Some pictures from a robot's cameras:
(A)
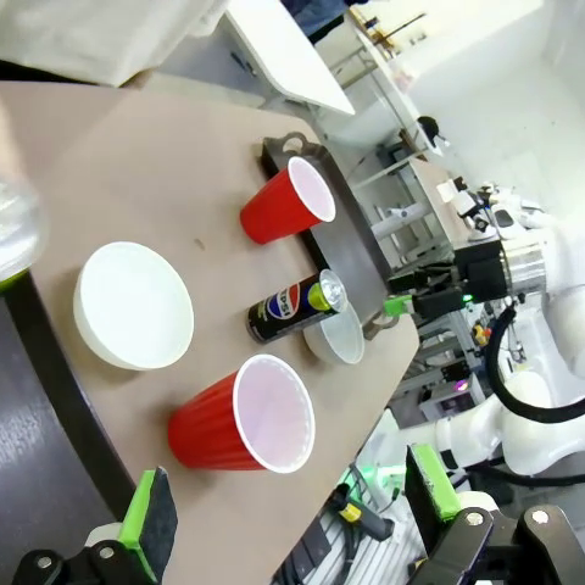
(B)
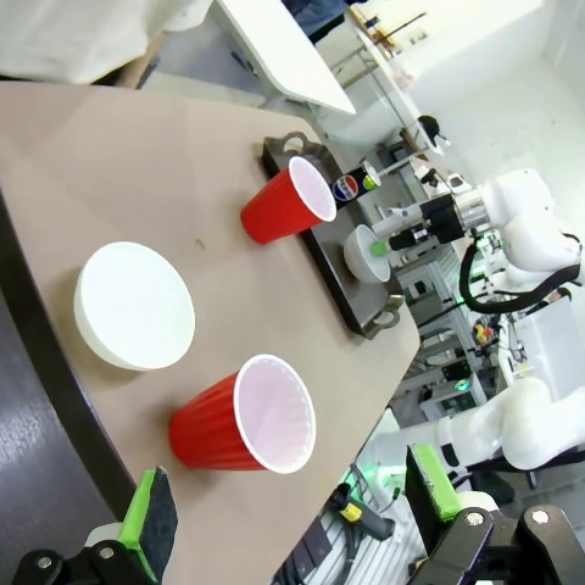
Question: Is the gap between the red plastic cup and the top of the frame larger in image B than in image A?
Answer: no

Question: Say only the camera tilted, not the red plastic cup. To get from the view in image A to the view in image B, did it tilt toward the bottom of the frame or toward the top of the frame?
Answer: toward the bottom of the frame

